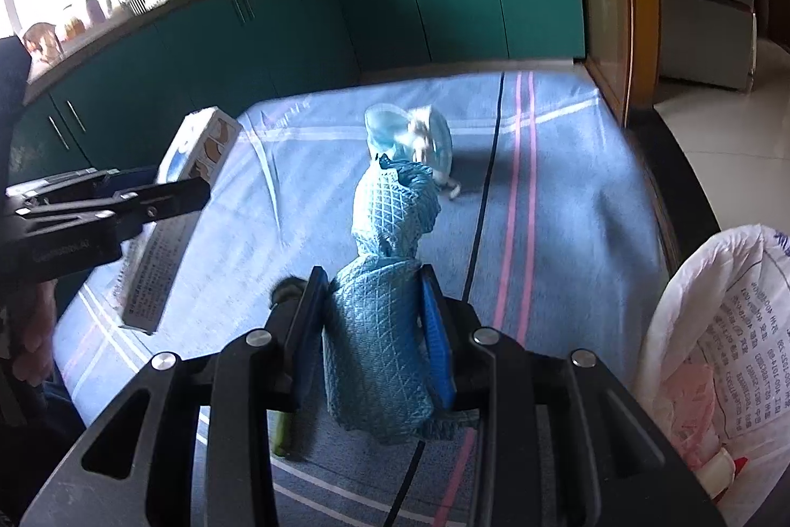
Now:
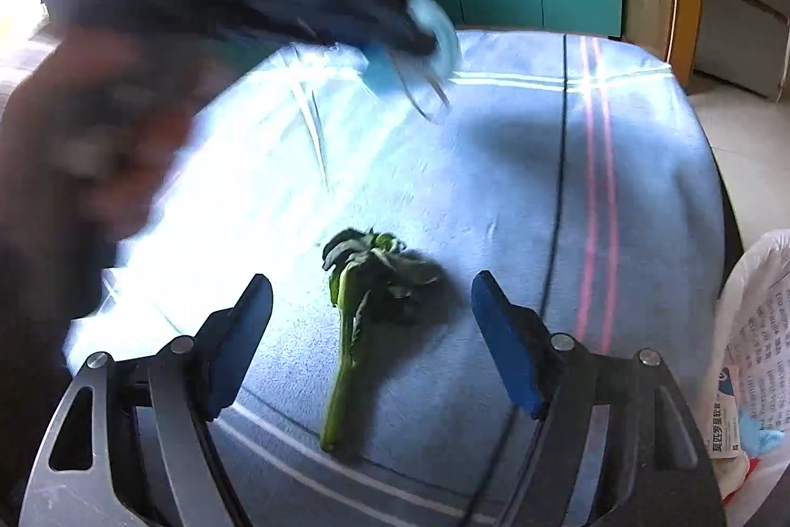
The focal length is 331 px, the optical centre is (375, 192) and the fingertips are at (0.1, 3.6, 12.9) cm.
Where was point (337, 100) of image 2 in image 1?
[293, 159]
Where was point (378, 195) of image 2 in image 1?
[322, 246]
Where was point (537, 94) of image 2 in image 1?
[469, 137]
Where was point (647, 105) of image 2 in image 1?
[575, 135]
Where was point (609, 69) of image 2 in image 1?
[541, 104]
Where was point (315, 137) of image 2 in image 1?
[273, 196]
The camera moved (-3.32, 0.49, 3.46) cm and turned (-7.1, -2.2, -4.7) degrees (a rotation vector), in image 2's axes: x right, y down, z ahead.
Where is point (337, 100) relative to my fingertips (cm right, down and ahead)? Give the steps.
Match in image 1: (293, 159)
Lens distortion: small
Without the rotation = (293, 159) rotated by (7.1, 2.2, 4.7) degrees = (309, 111)
Parallax in x = 309 − 337 = -28 px
Pixels from centre = 309 − 375 = -66 px
Depth = (focal length × move right − pixels from centre × move ahead) ÷ parallax = (331 × (-3.32) − (-66) × 3.46) ÷ (-28) = (-1098.92 − (-228.36)) ÷ (-28) = -870.56 ÷ (-28) = 31.1 cm
Right of the camera ≈ -3.7 cm
Down from the camera ≈ -8.9 cm
Offset = (right, down, depth) − fingertips = (-3.7, -8.9, 31.1) − (0.1, 3.6, 12.9) = (-3.8, -12.5, 18.2) cm
Would the fingertips close on that exact spot? no
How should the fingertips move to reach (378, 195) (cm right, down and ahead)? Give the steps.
Match in image 1: (322, 246)
Lens distortion: small
Without the rotation = (322, 246) rotated by (7.1, 2.2, 4.7) degrees = (333, 200)
Parallax in x = 333 − 378 = -45 px
Pixels from centre = 333 − 375 = -42 px
Depth = (focal length × move right − pixels from centre × move ahead) ÷ parallax = (331 × (-3.32) − (-42) × 3.46) ÷ (-45) = (-1098.92 − (-145.32)) ÷ (-45) = -953.6 ÷ (-45) = 21.2 cm
Right of the camera = (x − centre x) × depth ÷ focal length = (378 − 375) × 21.2 ÷ 331 = 0.2 cm
Down from the camera = (y − centre y) × depth ÷ focal length = (195 − 192) × 21.2 ÷ 331 = 0.2 cm
Offset = (right, down, depth) − fingertips = (0.2, 0.2, 21.2) − (0.1, 3.6, 12.9) = (0.1, -3.4, 8.3) cm
Would the fingertips close on that exact spot? no
